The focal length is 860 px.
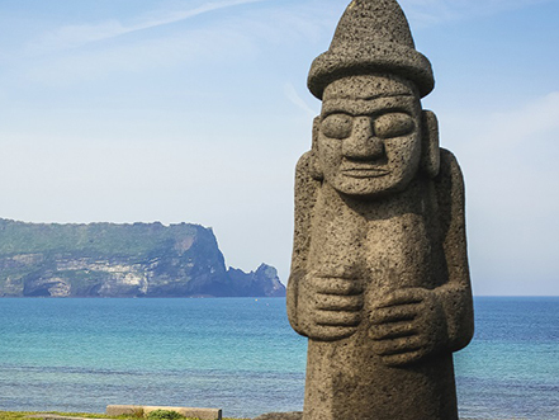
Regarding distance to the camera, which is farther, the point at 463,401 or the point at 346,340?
the point at 463,401

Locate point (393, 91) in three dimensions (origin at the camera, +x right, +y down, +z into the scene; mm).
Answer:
(845, -874, 6465)

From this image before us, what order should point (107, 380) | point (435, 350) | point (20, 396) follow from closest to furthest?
point (435, 350)
point (20, 396)
point (107, 380)

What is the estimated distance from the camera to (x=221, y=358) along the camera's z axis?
192 feet

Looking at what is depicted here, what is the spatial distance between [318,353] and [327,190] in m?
1.23

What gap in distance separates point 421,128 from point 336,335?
66.7 inches

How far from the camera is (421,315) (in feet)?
20.1

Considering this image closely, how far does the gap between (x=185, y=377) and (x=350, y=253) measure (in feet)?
133

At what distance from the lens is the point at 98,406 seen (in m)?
30.6

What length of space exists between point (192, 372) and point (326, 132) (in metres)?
43.4

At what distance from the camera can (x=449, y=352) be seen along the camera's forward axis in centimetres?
643

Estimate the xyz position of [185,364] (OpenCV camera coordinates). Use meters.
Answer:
(-5.92, 9.76, 54.11)

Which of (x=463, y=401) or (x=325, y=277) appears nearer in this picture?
(x=325, y=277)

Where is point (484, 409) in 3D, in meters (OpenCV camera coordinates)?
(7.54, 7.32, 31.95)

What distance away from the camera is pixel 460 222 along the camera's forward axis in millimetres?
6697

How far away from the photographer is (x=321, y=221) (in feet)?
21.7

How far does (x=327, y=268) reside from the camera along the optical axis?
6.34 m

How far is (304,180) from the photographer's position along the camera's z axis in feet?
22.8

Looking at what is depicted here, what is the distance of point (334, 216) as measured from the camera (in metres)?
6.53

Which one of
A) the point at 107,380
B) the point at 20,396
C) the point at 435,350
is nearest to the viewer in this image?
the point at 435,350

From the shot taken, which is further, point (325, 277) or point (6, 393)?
point (6, 393)

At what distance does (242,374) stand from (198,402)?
12.9 metres

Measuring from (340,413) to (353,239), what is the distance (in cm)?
126
